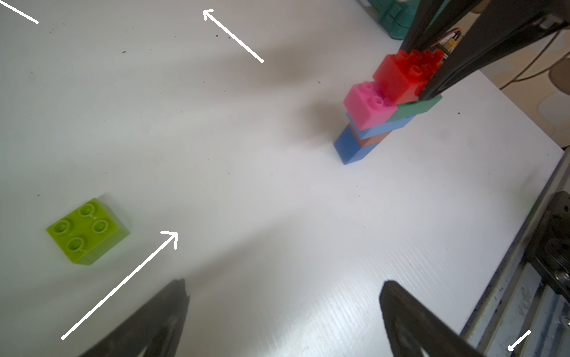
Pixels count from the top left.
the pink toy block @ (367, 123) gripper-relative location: Right 7.4 centimetres, up 4.7 centimetres, forward 11.5 centimetres.
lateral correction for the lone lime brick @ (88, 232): Left 14.1 centimetres.
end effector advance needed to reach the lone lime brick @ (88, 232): 4.8 centimetres.
